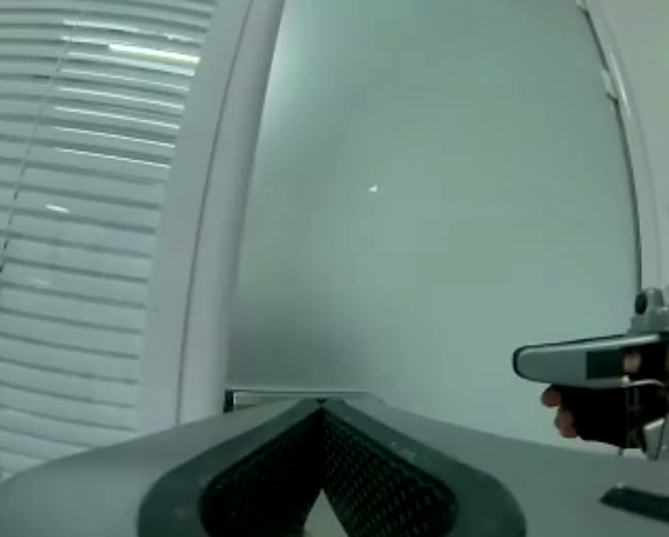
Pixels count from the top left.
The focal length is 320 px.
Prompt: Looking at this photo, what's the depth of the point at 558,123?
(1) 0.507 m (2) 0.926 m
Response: 1

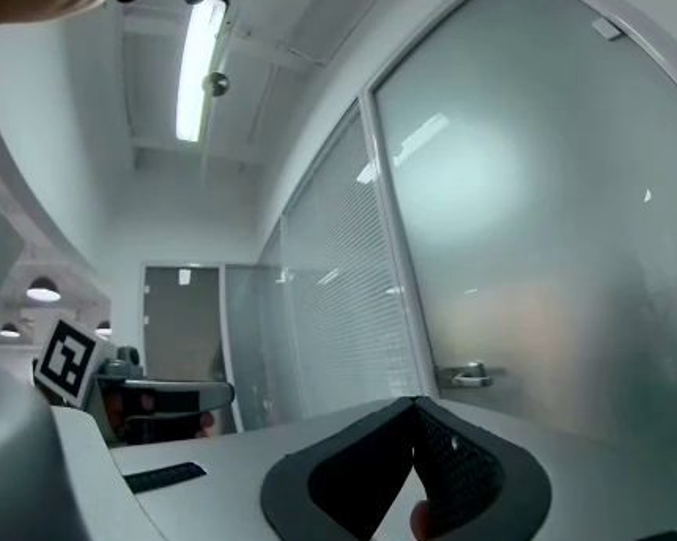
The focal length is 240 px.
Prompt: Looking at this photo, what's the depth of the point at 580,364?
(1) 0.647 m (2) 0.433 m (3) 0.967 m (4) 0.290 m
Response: 4

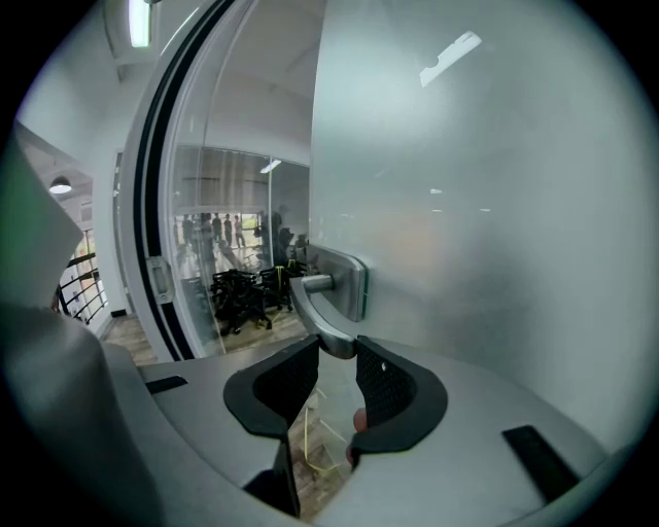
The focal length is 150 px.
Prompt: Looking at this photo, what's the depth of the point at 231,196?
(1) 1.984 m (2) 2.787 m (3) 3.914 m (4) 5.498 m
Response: 1

